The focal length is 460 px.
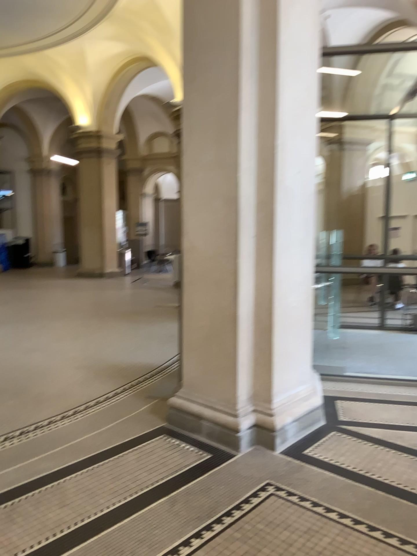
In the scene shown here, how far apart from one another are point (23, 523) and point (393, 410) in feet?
9.54

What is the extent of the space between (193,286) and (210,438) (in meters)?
1.10

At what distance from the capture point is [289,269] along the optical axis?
3322 mm

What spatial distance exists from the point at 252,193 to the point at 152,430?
6.24ft

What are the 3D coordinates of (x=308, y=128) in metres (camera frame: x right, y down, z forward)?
(0.70, -1.06, 3.30)

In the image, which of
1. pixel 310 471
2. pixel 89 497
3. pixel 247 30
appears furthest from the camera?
pixel 247 30

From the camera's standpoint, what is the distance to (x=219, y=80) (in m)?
3.18

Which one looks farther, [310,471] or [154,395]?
[154,395]

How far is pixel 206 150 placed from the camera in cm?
329

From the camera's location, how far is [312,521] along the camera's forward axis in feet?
7.86

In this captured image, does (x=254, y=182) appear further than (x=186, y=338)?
No

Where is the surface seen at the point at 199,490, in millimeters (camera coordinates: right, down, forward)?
(-55, 1241, 2682)

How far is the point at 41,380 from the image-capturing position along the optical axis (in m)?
4.53

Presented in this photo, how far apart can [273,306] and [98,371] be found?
7.59 feet

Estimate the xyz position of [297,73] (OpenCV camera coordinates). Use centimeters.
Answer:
(61, -141, 323)

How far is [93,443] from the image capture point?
3277 mm

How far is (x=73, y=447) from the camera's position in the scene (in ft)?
10.5

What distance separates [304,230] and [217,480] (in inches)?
70.1

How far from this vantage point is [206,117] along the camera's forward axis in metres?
3.27

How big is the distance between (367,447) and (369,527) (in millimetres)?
912

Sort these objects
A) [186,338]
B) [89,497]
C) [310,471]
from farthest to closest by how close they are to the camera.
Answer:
[186,338], [310,471], [89,497]

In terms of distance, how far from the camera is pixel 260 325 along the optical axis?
11.0 feet

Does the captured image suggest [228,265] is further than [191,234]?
No
